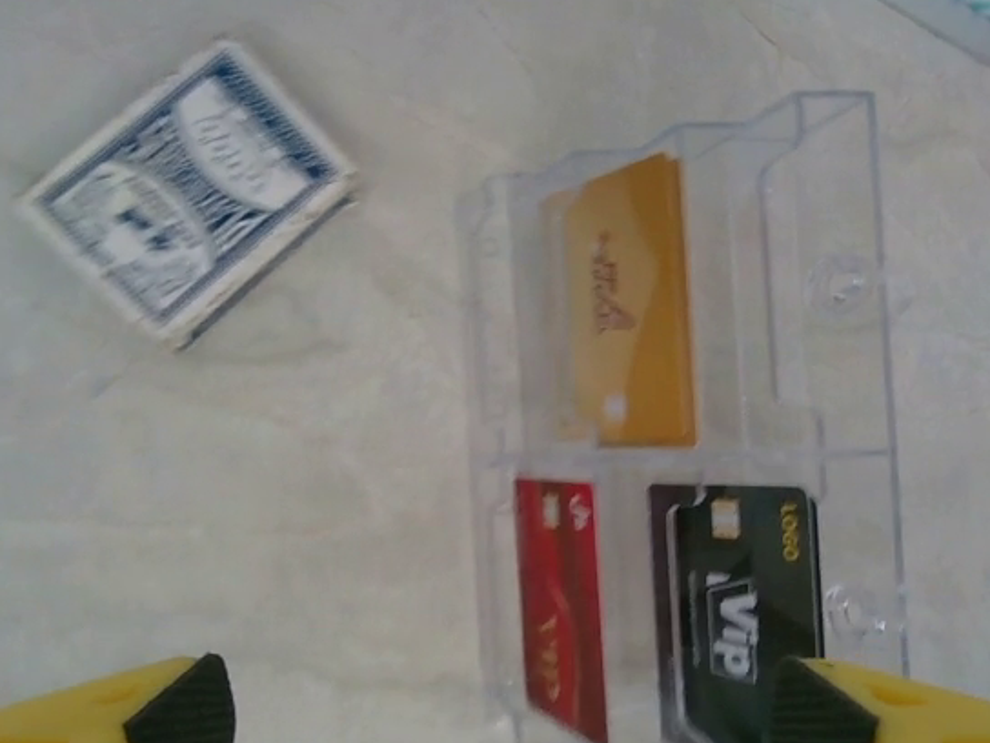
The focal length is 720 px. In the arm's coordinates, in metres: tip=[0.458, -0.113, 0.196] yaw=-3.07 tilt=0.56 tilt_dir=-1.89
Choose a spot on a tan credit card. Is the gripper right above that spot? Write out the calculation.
Tan credit card: pixel (621, 228)
Where the gripper would land: (387, 549)
Error right in the image ≈ 0.067 m
Error up in the image ≈ 0.105 m
Image right, in the arm's axes = (cos(yaw), sin(yaw)) = (cos(-3.07), sin(-3.07)) = (-0.997, -0.072)
Image up, in the arm's axes = (-sin(yaw), cos(yaw)) = (0.072, -0.997)
Move = error right × image right + error up × image up = 0.067 × (-0.997, -0.072) + 0.105 × (0.072, -0.997) = (-0.059, -0.110) m
Goal = tip + move = (0.458, -0.113) + (-0.059, -0.110) = (0.399, -0.223) m
Distance to move = √((-0.059)² + (-0.110)²) = 0.125 m
Lined up (within 0.02 m)? 0.125 ≥ 0.02, so no
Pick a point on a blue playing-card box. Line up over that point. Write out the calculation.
Blue playing-card box: pixel (171, 210)
Where the gripper would land: (387, 549)
Error right in the image ≈ -0.073 m
Error up in the image ≈ 0.116 m
Image right, in the arm's axes = (cos(yaw), sin(yaw)) = (cos(-3.07), sin(-3.07)) = (-0.997, -0.072)
Image up, in the arm's axes = (-sin(yaw), cos(yaw)) = (0.072, -0.997)
Move = error right × image right + error up × image up = -0.073 × (-0.997, -0.072) + 0.116 × (0.072, -0.997) = (0.081, -0.110) m
Goal = tip + move = (0.458, -0.113) + (0.081, -0.110) = (0.539, -0.223) m
Distance to move = √(0.081² + (-0.110)²) = 0.137 m
Already lined up (within 0.02 m)? 0.137 ≥ 0.02, so no
